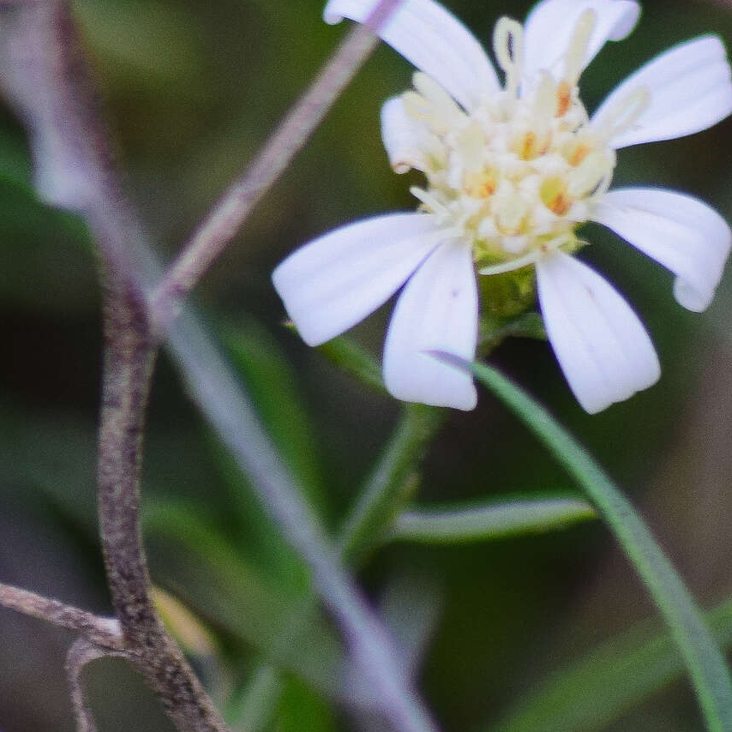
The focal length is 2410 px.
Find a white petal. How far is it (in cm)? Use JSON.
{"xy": [420, 35], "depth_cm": 9.3}
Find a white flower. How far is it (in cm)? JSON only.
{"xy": [514, 195], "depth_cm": 9.0}
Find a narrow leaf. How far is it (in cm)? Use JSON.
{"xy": [490, 519], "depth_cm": 9.0}
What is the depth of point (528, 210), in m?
0.090
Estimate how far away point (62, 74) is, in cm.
7.8
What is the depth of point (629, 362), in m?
0.085
